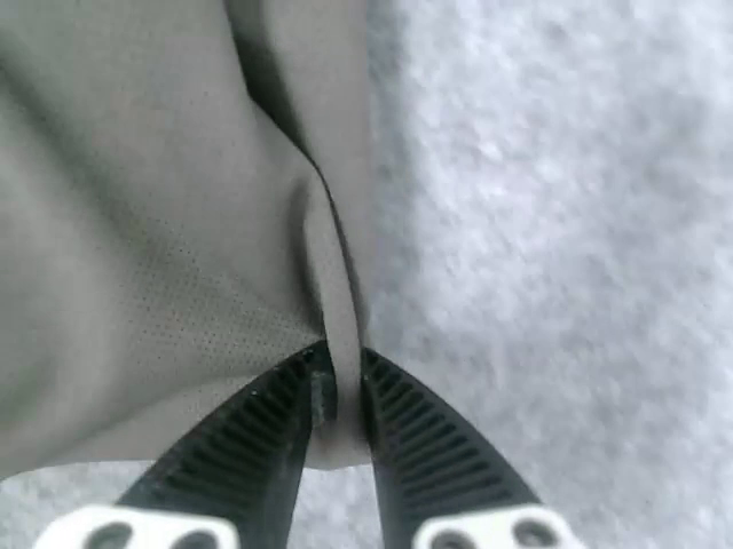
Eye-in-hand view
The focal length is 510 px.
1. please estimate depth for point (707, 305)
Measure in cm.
I'd say 14.9 centimetres.
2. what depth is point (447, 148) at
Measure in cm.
Maybe 12.7 centimetres.
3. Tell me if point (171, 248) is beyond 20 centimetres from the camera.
no
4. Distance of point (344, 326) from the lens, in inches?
I'd estimate 4.9 inches.
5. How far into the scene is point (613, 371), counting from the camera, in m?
0.154 metres, roughly.
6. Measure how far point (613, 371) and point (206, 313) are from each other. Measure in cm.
About 11.7 centimetres, straight-line.
